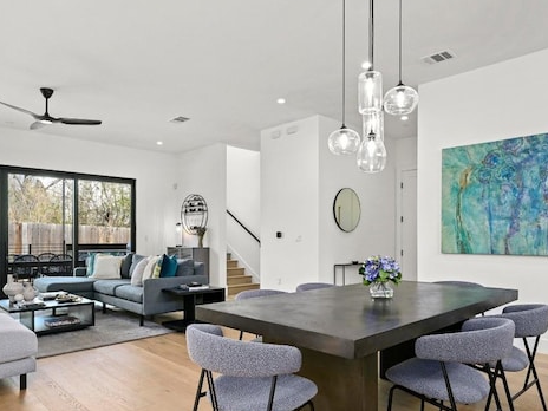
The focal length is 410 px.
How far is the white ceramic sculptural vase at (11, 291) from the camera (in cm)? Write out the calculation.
Opposite edges: (11, 277), (11, 302)
Physical span ≈ 28.7 cm
Span in the image = 302 - 277 = 25 px
Distance = focal length · physical span / span in the image = 410 · 28.7 / 25 = 470.7 cm
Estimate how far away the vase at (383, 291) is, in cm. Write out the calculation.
Opposite edges: (368, 290), (394, 290)
Physical span ≈ 17.3 cm
Span in the image = 394 - 368 = 26 px
Distance = focal length · physical span / span in the image = 410 · 17.3 / 26 = 272.8 cm
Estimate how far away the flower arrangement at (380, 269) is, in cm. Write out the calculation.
Opposite edges: (358, 271), (401, 271)
Physical span ≈ 28.0 cm
Span in the image = 401 - 358 = 43 px
Distance = focal length · physical span / span in the image = 410 · 28.0 / 43 = 267.0 cm
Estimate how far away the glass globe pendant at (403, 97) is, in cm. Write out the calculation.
Opposite edges: (383, 99), (419, 99)
Physical span ≈ 24.8 cm
Span in the image = 419 - 383 = 36 px
Distance = focal length · physical span / span in the image = 410 · 24.8 / 36 = 282.4 cm
